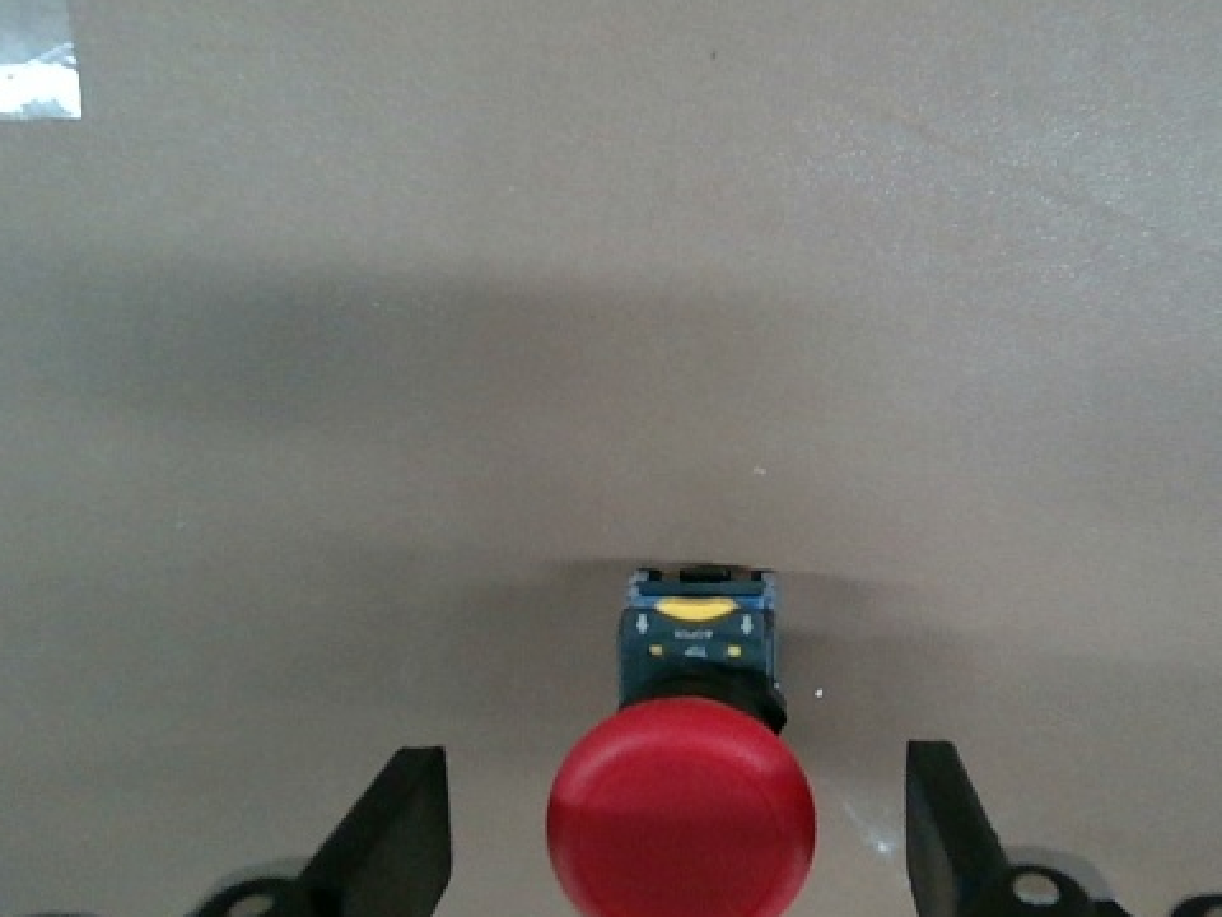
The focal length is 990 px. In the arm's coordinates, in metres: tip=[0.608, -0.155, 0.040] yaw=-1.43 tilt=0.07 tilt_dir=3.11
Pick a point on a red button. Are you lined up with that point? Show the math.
Red button: at (681, 829)
Where the gripper would land: (679, 784)
Gap right in the picture ≈ 0.002 m
Gap up in the picture ≈ 0.006 m (measured parallel to the ground, though from here the point appears below the landing spot)
Picture right, in the arm's axes = (cos(yaw), sin(yaw)) = (cos(-1.43), sin(-1.43)) = (0.140, -0.990)
Picture up, in the arm's axes = (-sin(yaw), cos(yaw)) = (0.990, 0.140)
Move = gap right * picture right + gap up * picture up = 0.002 * (0.140, -0.990) + 0.006 * (0.990, 0.140) = (0.006, -0.001) m
New position = tip + move = (0.608, -0.155) + (0.006, -0.001) = (0.614, -0.156) m
Length of the move = sqrt(0.006^2 + (-0.001)^2) = 0.006 m
Lined up (within 0.02 m)? 0.006 < 0.02, so yes
